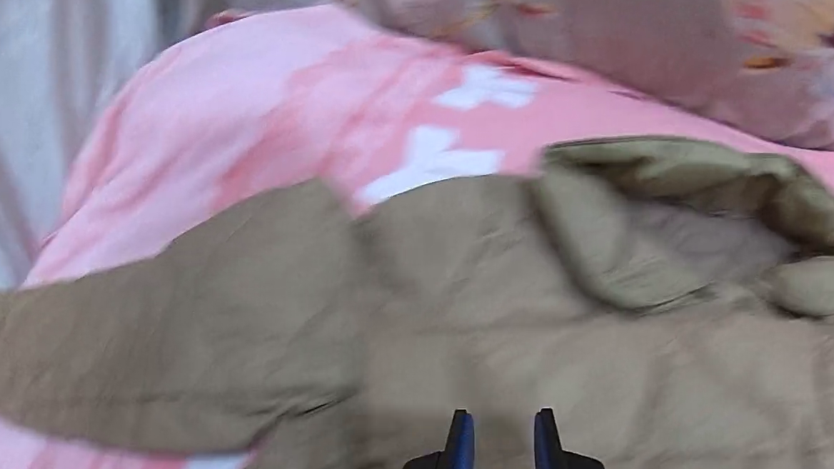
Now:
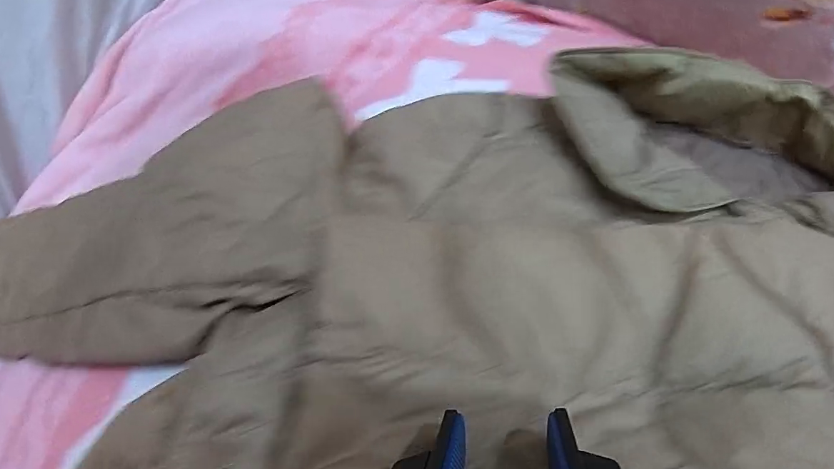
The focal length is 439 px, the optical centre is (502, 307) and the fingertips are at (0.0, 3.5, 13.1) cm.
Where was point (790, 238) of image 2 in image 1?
[749, 330]
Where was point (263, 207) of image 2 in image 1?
[296, 319]
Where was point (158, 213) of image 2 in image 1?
[197, 319]
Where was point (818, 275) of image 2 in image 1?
[777, 356]
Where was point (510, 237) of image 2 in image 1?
[510, 340]
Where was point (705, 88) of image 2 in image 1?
[682, 171]
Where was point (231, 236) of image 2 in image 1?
[272, 348]
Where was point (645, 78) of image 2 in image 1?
[626, 164]
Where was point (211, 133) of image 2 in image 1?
[235, 235]
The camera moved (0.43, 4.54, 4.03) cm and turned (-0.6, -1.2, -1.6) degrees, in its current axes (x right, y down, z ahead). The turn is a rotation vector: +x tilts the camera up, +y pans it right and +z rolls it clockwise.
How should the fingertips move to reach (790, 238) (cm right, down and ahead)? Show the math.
In image 1: (749, 330)
Lens distortion: too large to triangulate
Depth ≈ 16.5 cm
Right of the camera ≈ 12.9 cm
Down from the camera ≈ -3.1 cm
Offset = (right, down, depth) − fingertips = (12.9, -3.1, 16.5) − (0.0, 3.5, 13.1) = (12.9, -6.6, 3.4) cm
Would the fingertips close on that exact spot? no
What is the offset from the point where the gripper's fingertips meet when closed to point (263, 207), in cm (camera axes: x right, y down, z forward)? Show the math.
In image 1: (296, 319)
Lens distortion: too large to triangulate
Depth ≈ 16.8 cm
Right of the camera ≈ -10.5 cm
Down from the camera ≈ -4.4 cm
Offset = (right, down, depth) − fingertips = (-10.5, -4.4, 16.8) − (0.0, 3.5, 13.1) = (-10.5, -7.9, 3.7) cm
Would the fingertips close on that exact spot? no
